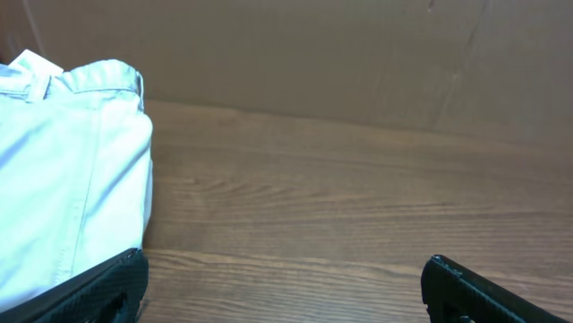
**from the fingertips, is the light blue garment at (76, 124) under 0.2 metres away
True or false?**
False.

